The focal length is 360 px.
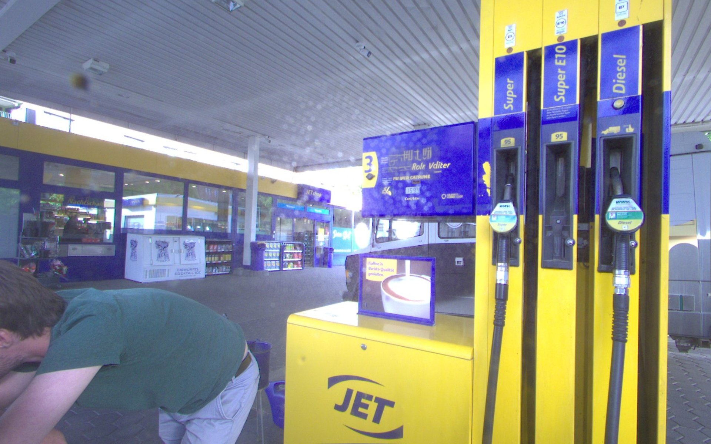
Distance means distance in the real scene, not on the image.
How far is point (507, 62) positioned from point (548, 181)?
1.29 feet

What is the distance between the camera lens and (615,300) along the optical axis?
13.9 ft

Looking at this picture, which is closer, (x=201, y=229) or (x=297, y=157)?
(x=201, y=229)

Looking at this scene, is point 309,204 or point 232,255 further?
point 309,204

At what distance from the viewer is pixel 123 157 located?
971 cm

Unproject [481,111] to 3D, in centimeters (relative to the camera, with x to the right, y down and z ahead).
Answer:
(41, -37, 119)

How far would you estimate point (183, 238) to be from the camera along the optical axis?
34.0 ft

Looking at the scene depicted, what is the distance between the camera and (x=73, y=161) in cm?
885

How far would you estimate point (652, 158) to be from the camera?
117cm

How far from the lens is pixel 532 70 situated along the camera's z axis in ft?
4.17

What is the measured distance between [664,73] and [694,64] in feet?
0.30

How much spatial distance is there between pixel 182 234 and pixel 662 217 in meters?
11.9

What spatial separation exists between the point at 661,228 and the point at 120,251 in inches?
447

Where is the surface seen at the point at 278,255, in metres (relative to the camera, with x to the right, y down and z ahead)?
(-2.98, 0.97, 13.95)

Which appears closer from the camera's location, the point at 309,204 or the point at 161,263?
the point at 161,263

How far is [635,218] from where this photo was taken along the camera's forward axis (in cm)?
106

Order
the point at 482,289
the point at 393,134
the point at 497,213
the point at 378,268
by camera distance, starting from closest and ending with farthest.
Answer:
the point at 497,213 → the point at 393,134 → the point at 482,289 → the point at 378,268

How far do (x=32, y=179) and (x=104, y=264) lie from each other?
2447mm

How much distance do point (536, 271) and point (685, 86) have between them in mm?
3856

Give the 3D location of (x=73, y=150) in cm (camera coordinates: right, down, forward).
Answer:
(-680, -181, 877)

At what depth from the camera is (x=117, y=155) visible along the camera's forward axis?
956 cm

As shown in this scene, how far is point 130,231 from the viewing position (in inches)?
392

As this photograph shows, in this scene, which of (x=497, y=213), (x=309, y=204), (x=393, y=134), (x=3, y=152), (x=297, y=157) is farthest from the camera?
(x=309, y=204)
